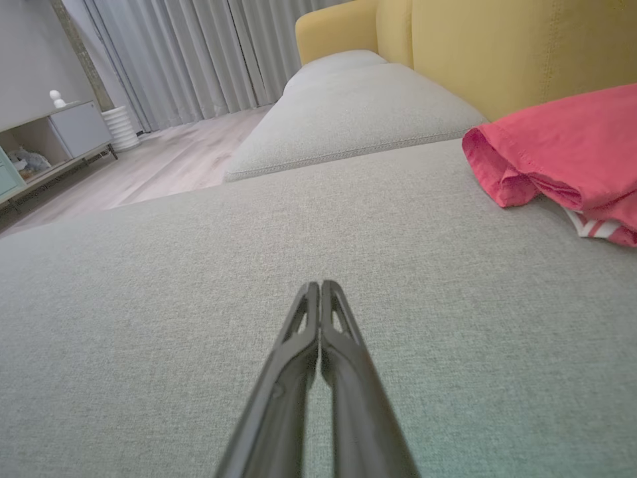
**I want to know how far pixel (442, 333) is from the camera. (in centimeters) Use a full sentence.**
In camera coordinates, pixel (442, 333) has a depth of 17.7 cm.

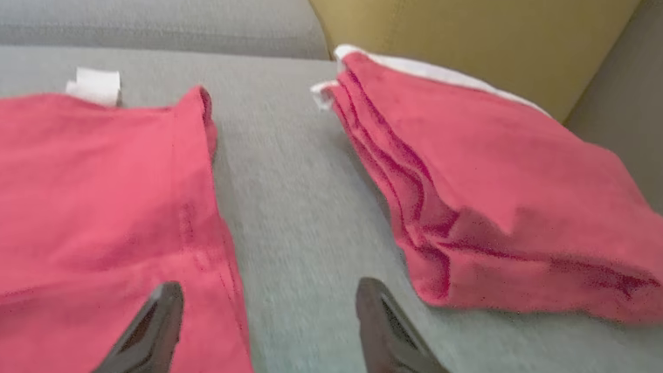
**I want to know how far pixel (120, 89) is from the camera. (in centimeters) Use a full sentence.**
In camera coordinates, pixel (120, 89) has a depth of 25.6 cm.

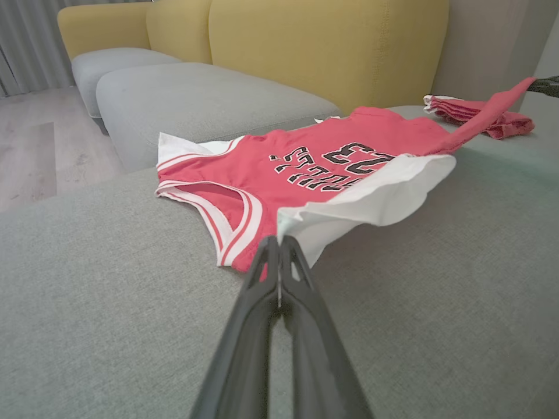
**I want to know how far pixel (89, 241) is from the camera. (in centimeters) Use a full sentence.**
In camera coordinates, pixel (89, 241) has a depth of 26.4 cm.

